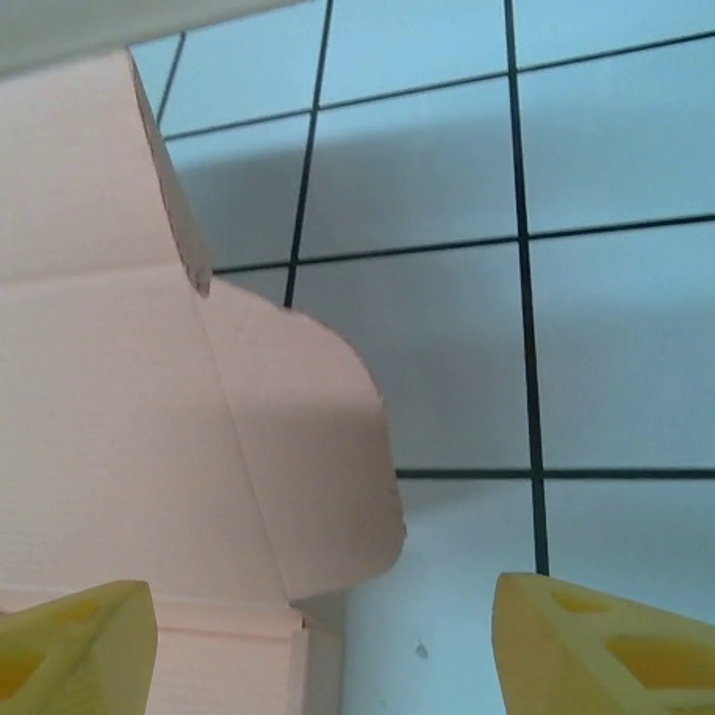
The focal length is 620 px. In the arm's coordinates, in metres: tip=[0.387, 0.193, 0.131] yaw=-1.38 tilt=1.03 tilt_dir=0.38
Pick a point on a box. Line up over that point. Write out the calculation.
Box: pixel (46, 421)
Where the gripper would land: (439, 680)
Error right in the picture ≈ -0.075 m
Error up in the picture ≈ 0.052 m
Picture right, in the arm's axes = (cos(yaw), sin(yaw)) = (cos(-1.38), sin(-1.38)) = (0.190, -0.982)
Picture up, in the arm's axes = (-sin(yaw), cos(yaw)) = (0.982, 0.190)
Move = error right × picture right + error up × picture up = -0.075 × (0.190, -0.982) + 0.052 × (0.982, 0.190) = (0.037, 0.084) m
New position = tip + move = (0.387, 0.193) + (0.037, 0.084) = (0.424, 0.277) m
Length of the move = √(0.037² + 0.084²) = 0.092 m
Already lined up (within 0.02 m)? 0.092 ≥ 0.02, so no
